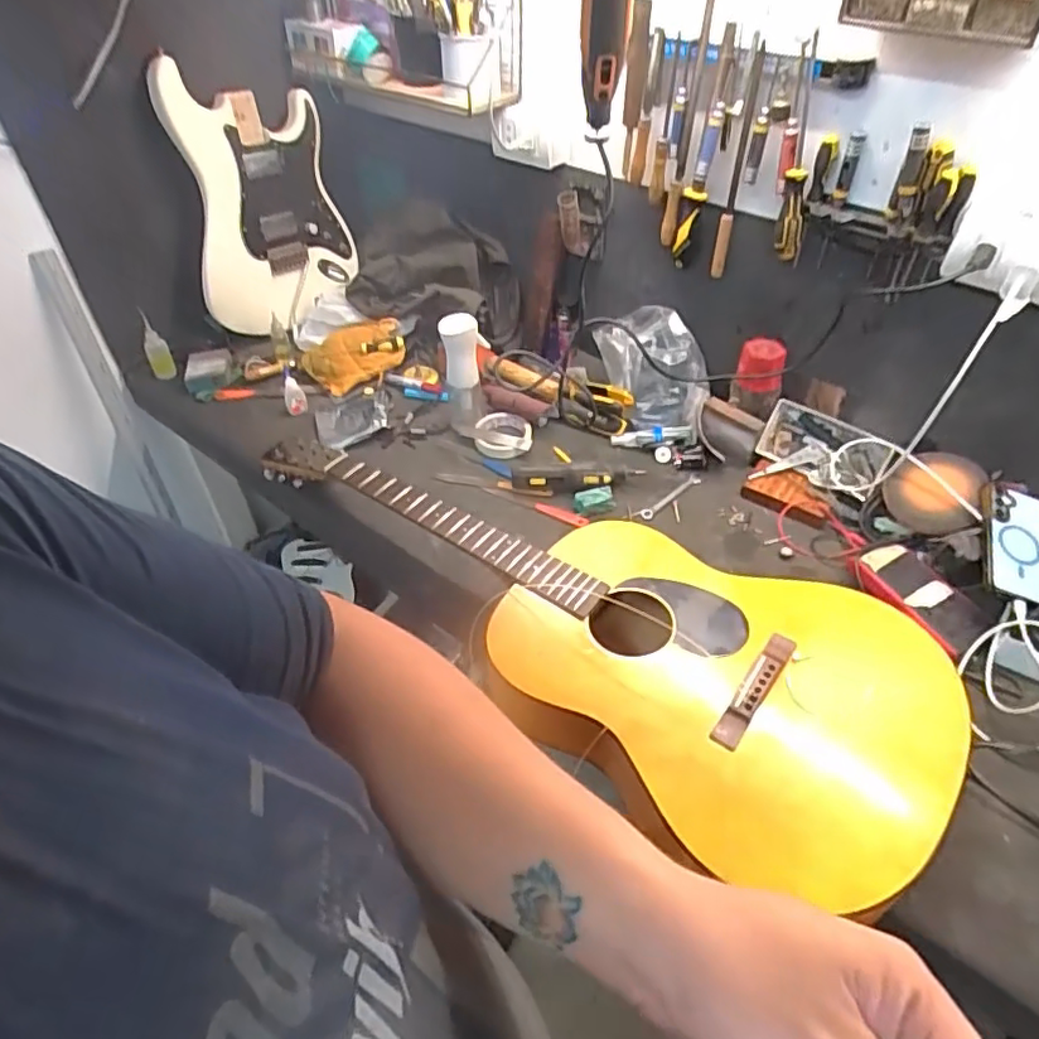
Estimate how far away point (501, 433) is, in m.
1.145
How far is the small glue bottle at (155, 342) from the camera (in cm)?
124.9
